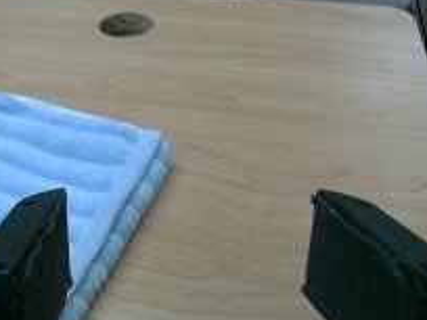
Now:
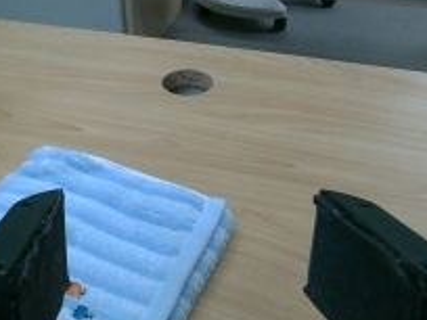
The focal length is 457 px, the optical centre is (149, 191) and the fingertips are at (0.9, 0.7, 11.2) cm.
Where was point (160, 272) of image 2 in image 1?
[89, 208]
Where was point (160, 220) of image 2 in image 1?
[90, 156]
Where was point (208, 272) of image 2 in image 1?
[143, 207]
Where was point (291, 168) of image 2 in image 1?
[236, 101]
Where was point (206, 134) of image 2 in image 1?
[145, 74]
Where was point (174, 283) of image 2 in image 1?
[104, 218]
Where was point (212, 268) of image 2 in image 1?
[147, 203]
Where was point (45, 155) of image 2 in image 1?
out of view
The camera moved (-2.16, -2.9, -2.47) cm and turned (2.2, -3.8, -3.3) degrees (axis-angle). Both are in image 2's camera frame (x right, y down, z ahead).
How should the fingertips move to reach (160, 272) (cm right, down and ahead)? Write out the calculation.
Same point in image 1: (89, 208)
Lens distortion: small
Without the rotation = (89, 208) rotated by (-2.2, 3.8, 3.3) degrees = (118, 223)
Disparity in y = 223 - 272 = -49 px
Pixels from centre = 223 - 191 = 32 px
Depth = (focal length * move down - pixels from centre * move ahead) / disparity = (457 * (-2.9) - 32 * (-2.47)) / (-49) = (-1325.3 - (-79.04)) / (-49) = -1246.26 / (-49) = 25.4 cm
Right of the camera = (x - centre x) * depth / focal length = (160 - 149) * 25.4 / 457 = 0.6 cm
Down from the camera = (y - centre y) * depth / focal length = (272 - 191) * 25.4 / 457 = 4.5 cm
From the fingertips = (right, down, depth) - fingertips = (0.6, 4.5, 25.4) - (0.9, 0.7, 11.2) = (-0.3, 3.8, 14.2) cm
Between the fingers? no
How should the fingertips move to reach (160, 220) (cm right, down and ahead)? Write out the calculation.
Same point in image 1: (90, 156)
Lens distortion: small
Without the rotation = (90, 156) rotated by (-2.2, 3.8, 3.3) degrees = (122, 171)
Disparity in y = 171 - 220 = -49 px
Pixels from centre = 171 - 191 = -20 px
Depth = (focal length * move down - pixels from centre * move ahead) / disparity = (457 * (-2.9) - (-20) * (-2.47)) / (-49) = (-1325.3 - 49.4) / (-49) = -1374.7 / (-49) = 28.1 cm
Right of the camera = (x - centre x) * depth / focal length = (160 - 149) * 28.1 / 457 = 0.7 cm
Down from the camera = (y - centre y) * depth / focal length = (220 - 191) * 28.1 / 457 = 1.8 cm
From the fingertips = (right, down, depth) - fingertips = (0.7, 1.8, 28.1) - (0.9, 0.7, 11.2) = (-0.2, 1.1, 16.9) cm
Between the fingers? no
